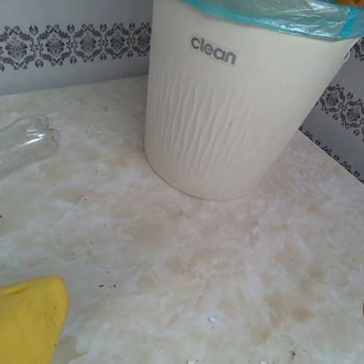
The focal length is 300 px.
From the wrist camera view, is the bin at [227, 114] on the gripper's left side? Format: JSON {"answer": false}
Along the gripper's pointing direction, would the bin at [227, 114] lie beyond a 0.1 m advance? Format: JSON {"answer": true}
